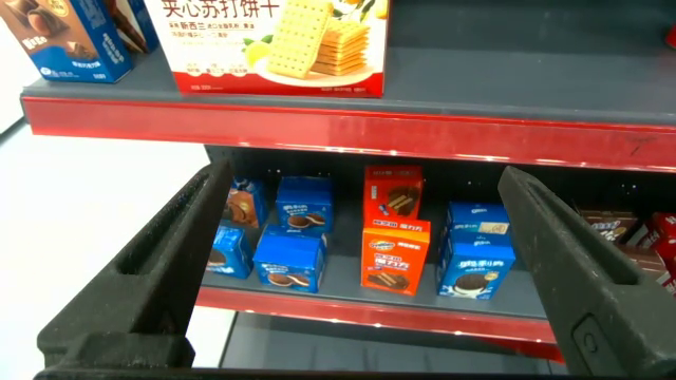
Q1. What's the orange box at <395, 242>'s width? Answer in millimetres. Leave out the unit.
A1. 113

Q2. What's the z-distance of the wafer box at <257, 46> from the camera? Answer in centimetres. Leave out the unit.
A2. 31.1

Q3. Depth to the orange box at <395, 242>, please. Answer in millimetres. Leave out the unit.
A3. 619

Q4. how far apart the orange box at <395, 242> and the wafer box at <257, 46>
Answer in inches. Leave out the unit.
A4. 16.4

